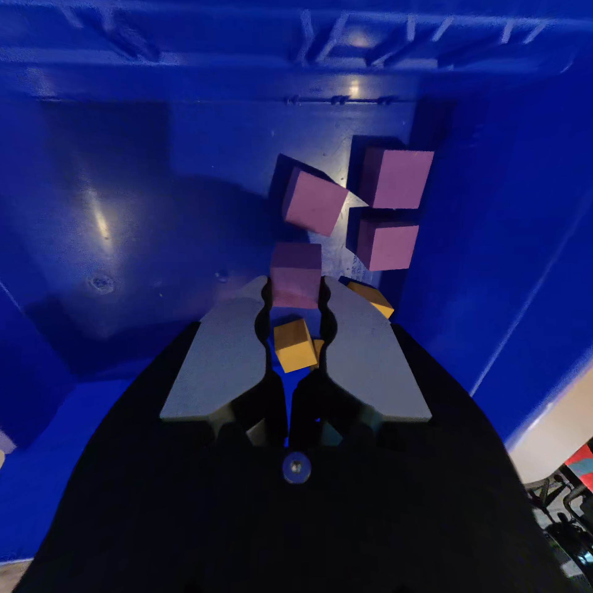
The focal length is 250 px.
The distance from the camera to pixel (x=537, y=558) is 42 millimeters.
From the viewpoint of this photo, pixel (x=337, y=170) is 138 millimeters away.
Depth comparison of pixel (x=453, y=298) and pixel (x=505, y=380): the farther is pixel (x=453, y=298).
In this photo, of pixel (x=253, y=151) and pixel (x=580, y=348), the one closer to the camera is pixel (x=580, y=348).
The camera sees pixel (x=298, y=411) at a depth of 157 millimeters.
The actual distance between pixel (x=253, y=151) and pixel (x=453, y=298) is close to 136 millimeters.
